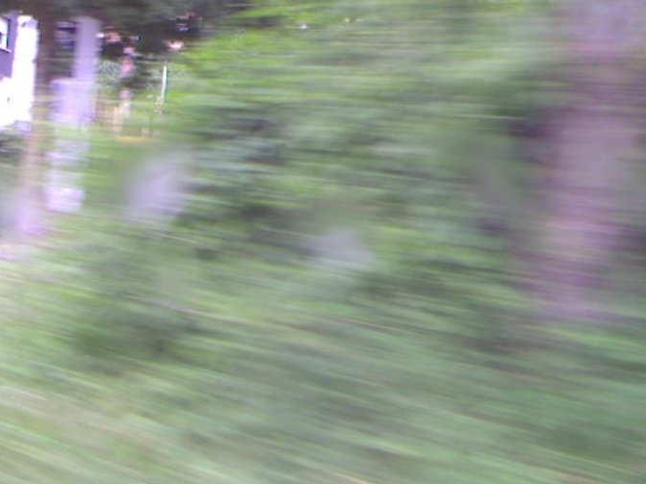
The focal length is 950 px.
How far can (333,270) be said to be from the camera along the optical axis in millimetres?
3406

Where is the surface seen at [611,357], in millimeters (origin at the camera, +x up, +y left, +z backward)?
(-315, -821, -2652)

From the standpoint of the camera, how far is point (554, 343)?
2.80 meters

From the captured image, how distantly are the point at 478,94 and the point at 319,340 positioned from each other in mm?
902

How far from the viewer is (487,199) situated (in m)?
3.23

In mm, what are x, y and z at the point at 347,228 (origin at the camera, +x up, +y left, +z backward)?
(47, -93, -3520)

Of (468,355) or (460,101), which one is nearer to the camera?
(468,355)

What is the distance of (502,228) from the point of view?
10.4 ft

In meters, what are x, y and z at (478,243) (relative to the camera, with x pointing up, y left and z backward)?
(-0.01, -0.49, -2.96)

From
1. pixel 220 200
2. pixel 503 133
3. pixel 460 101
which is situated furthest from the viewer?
pixel 220 200

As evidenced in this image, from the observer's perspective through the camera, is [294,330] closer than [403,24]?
Yes

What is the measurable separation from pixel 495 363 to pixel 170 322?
3.67 ft

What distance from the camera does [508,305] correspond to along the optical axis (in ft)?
9.27

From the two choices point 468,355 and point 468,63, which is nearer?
point 468,355

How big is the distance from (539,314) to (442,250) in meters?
0.39

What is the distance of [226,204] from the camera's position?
3.60 metres

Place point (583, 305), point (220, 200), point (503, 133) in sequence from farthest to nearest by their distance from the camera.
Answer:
point (220, 200) > point (503, 133) > point (583, 305)

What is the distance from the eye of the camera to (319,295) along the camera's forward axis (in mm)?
3094

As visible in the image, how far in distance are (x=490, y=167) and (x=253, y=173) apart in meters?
0.94

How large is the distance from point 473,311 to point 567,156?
1.93 ft

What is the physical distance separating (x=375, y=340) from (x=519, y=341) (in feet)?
1.46

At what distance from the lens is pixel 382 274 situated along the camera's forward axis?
2911 millimetres

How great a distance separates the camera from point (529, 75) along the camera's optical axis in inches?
116
